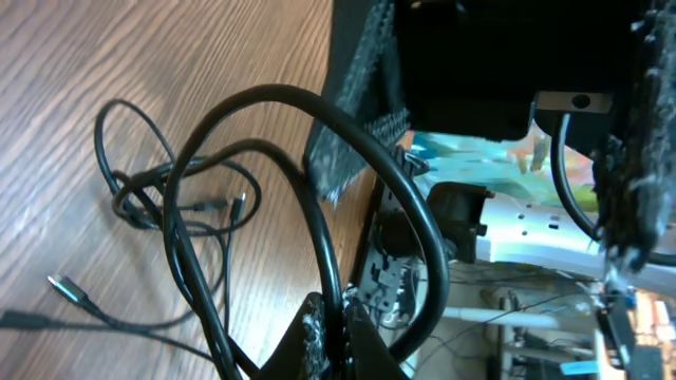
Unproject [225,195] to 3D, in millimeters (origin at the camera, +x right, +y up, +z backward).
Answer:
(-123, -6, -372)

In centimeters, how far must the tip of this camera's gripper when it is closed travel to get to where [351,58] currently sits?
7.4

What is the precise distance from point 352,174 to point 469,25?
2.74 inches

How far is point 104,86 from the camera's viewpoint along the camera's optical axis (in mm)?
314

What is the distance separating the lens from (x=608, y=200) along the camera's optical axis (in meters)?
0.078

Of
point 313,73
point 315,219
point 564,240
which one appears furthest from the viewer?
point 313,73

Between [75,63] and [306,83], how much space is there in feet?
0.842

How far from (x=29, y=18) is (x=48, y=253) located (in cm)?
19.8

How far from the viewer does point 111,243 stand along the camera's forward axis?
11.75 inches

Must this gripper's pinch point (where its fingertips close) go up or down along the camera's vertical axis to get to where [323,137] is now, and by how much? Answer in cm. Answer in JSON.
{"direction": "up", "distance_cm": 4.8}

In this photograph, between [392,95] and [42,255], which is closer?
[392,95]

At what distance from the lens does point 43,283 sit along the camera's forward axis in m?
0.266

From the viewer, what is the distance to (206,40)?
38.7cm

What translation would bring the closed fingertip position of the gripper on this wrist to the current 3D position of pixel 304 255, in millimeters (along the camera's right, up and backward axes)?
(-41, -47, -330)

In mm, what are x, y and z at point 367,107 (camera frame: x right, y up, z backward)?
(10, 29, -118)

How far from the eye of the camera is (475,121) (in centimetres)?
14.3

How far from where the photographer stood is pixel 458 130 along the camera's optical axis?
0.490ft

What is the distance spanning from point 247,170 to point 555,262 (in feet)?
1.105

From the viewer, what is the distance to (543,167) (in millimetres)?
1177

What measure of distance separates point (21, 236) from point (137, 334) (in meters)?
0.119

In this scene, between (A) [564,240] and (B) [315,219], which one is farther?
(A) [564,240]

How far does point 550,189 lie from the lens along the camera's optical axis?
1.286m

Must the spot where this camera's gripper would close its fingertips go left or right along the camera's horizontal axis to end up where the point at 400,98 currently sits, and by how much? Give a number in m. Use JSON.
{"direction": "right", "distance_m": 0.027}

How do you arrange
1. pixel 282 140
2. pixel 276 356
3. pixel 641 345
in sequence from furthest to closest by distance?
1. pixel 641 345
2. pixel 282 140
3. pixel 276 356

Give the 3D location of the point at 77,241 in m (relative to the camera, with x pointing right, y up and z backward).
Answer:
(-0.218, -0.042, -0.284)

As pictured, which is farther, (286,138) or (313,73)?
(313,73)

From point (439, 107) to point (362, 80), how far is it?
52 mm
